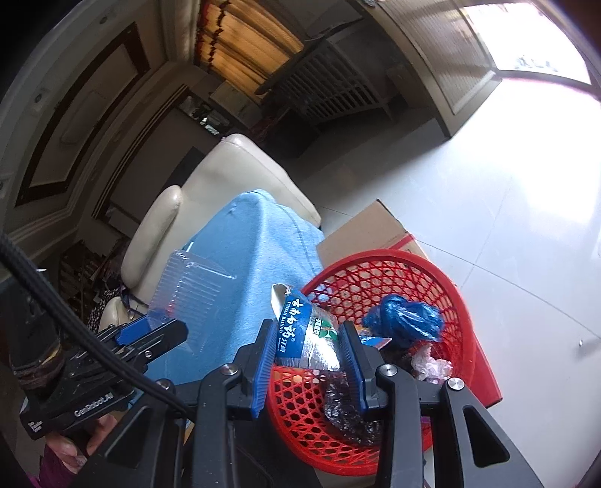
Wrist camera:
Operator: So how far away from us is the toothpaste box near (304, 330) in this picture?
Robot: 115 mm
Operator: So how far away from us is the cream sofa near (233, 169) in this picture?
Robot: 892 mm
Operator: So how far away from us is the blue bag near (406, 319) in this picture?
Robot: 196 mm
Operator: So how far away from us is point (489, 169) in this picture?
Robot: 734 mm
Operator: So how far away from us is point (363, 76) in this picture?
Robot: 1209 mm
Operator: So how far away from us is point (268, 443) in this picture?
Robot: 247 mm
